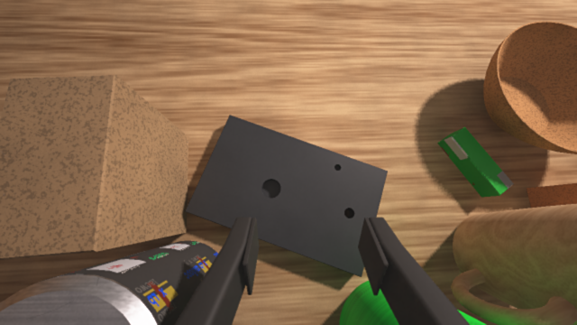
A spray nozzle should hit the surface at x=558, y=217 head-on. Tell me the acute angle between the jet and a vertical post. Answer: 86 degrees
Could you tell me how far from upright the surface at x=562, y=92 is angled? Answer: 44 degrees
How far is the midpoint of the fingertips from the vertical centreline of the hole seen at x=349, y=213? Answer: 4cm
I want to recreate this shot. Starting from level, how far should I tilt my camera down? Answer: 76 degrees
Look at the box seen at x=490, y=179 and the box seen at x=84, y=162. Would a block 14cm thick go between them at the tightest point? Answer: yes
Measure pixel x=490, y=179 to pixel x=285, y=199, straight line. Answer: 18cm
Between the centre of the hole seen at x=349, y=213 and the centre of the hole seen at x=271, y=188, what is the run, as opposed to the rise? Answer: 7cm
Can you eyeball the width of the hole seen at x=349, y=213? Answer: 1cm
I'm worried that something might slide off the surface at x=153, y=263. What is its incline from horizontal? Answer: 90 degrees
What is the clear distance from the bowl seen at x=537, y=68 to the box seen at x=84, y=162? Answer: 27cm
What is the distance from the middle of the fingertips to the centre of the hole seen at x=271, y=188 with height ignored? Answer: 4cm
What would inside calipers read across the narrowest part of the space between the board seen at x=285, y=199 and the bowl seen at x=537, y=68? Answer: 11cm
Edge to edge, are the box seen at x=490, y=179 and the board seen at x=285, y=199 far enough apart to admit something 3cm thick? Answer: yes
